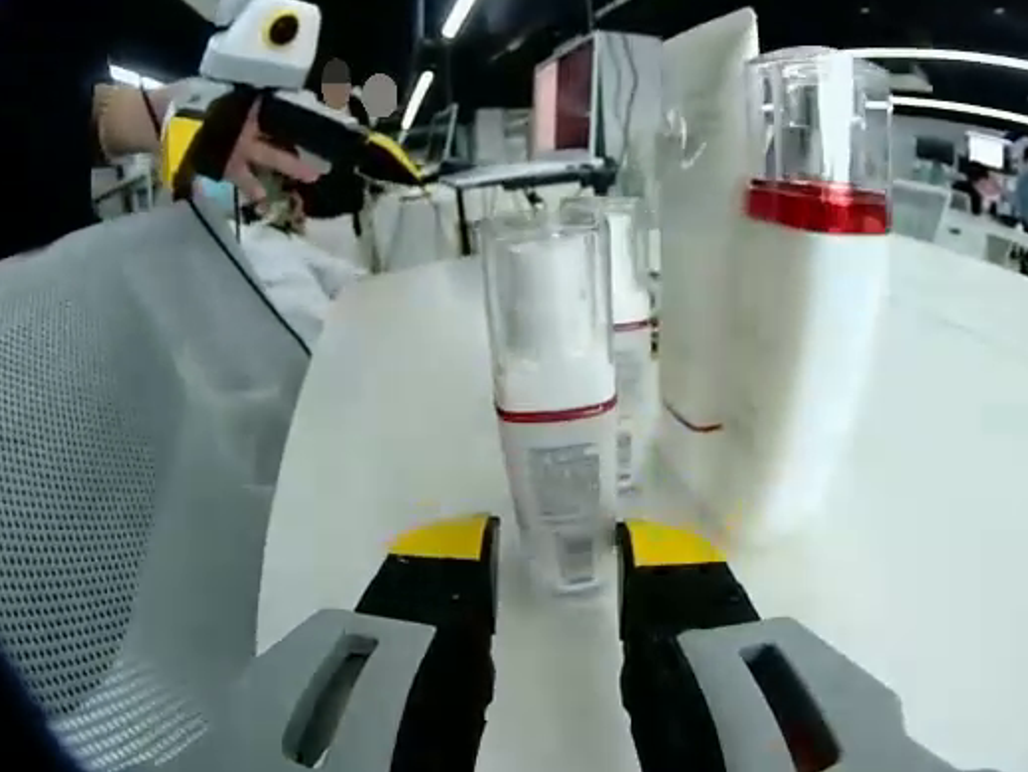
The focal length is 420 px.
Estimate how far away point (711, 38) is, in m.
0.109
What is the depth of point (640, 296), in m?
0.133
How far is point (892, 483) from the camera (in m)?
0.145
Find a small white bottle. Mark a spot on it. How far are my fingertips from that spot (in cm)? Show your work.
Where the fingertips would meet: pixel (596, 496), depth ≈ 12.8 cm
Small white bottle: pixel (542, 258), depth ≈ 7.7 cm
Ahead = object depth - fingertip depth = 7.7 - 12.8 = -5.1 cm
Right of the fingertips ≈ -1.5 cm
Down from the fingertips ≈ -6.8 cm
Total distance = √(ahead² + right² + down²) = √((-5.1)² + (-1.5)² + (-6.8)²) = 8.6 cm
